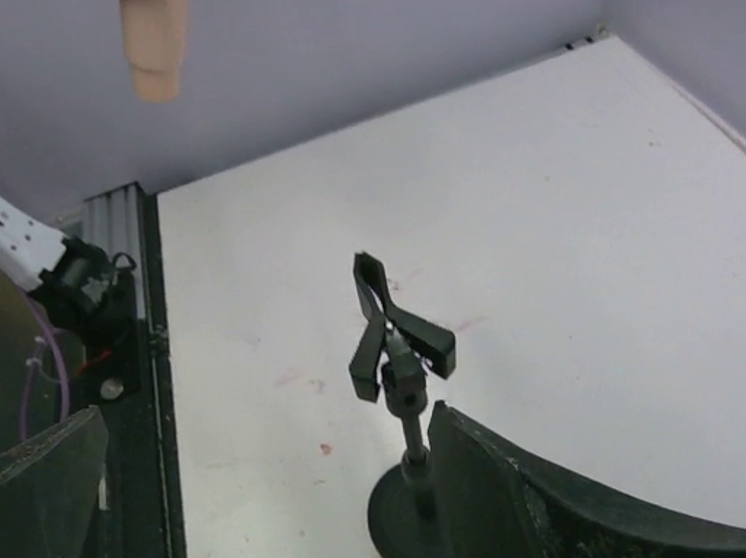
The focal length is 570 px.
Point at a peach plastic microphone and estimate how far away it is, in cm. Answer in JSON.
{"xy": [151, 15], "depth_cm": 26.0}
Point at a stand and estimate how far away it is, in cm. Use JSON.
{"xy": [407, 526], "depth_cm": 50.8}
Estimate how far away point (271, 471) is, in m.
0.584
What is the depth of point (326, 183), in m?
0.791
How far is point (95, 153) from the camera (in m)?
0.853
